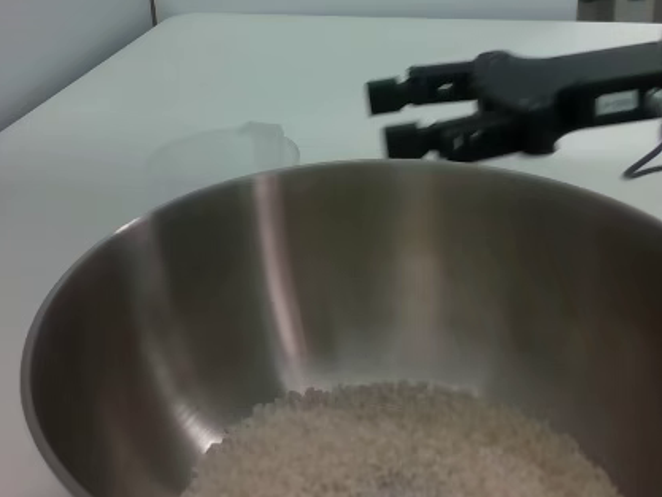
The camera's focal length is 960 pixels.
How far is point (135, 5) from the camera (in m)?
0.92
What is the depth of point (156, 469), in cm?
34.6
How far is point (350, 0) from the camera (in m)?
0.89
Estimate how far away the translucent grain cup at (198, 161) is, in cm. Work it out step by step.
True size ≈ 9.4 cm
Endpoints: (149, 176), (286, 136)
Size in the image = √((286 - 149)² + (176 - 136)²) = 143 px
Distance = focal length × true size / size in the image = 960 × 9.4 / 143 = 63.1 cm
